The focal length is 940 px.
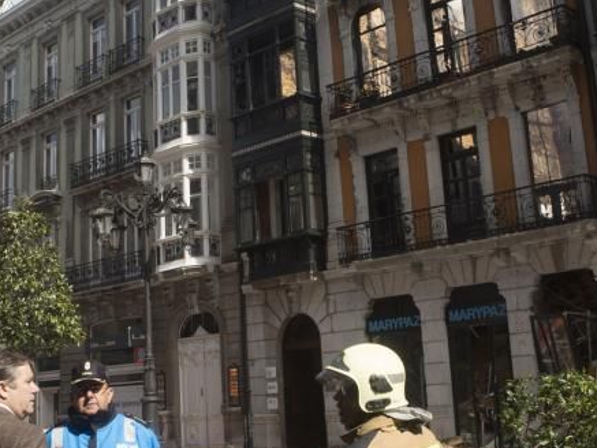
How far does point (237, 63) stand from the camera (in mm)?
27677

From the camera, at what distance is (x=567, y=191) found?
20.3m

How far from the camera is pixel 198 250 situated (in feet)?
91.1

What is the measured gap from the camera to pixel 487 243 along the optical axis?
21252mm

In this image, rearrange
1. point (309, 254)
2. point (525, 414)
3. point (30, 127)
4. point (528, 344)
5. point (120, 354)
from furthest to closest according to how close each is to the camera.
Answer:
point (30, 127), point (120, 354), point (309, 254), point (528, 344), point (525, 414)

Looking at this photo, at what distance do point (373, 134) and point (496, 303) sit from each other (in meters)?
5.66

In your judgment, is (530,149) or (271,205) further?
(271,205)

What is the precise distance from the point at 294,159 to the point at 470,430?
334 inches

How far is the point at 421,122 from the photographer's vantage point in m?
23.2

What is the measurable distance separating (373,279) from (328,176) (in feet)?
10.8

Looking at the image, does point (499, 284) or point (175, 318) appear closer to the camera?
point (499, 284)

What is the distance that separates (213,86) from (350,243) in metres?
7.70

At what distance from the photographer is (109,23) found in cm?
3364

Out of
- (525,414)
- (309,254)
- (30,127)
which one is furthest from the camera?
(30,127)

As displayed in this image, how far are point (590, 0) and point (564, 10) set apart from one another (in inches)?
25.8

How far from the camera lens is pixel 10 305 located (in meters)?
26.5

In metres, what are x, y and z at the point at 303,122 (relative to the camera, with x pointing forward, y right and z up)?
(25.45, 0.14, 2.78)

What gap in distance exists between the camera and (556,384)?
15.0 metres

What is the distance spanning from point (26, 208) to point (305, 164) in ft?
32.5

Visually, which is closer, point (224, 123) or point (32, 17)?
point (224, 123)

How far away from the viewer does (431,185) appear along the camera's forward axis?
75.4ft

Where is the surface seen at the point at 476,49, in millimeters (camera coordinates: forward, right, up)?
(22268, 4233, 4165)

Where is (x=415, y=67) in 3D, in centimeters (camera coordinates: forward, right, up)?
(2351, 296, 395)
